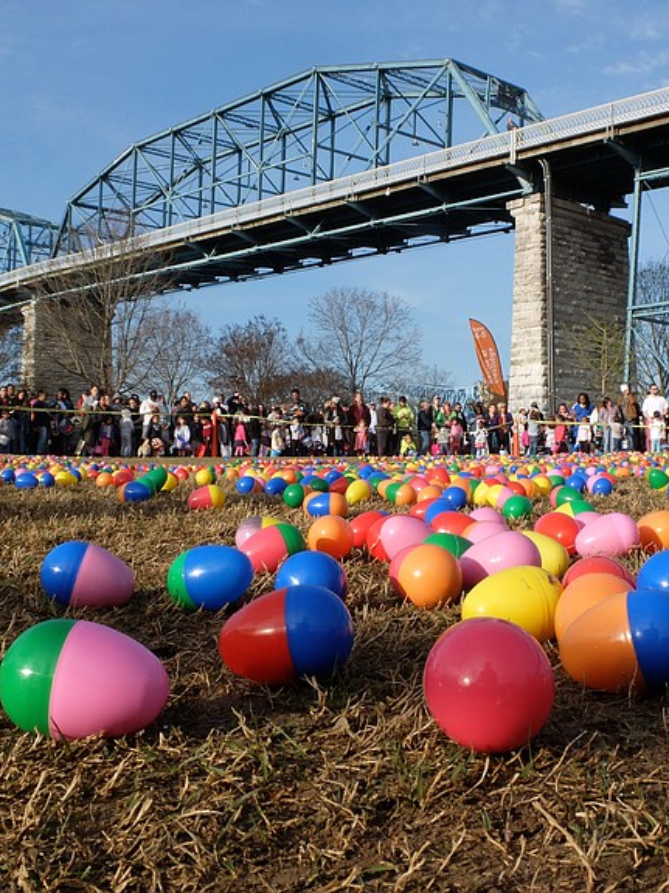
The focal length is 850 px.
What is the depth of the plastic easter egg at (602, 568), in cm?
307.0
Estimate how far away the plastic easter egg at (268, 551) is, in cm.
396.9
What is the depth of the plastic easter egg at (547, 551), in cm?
360.2
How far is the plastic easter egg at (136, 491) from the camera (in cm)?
700.0
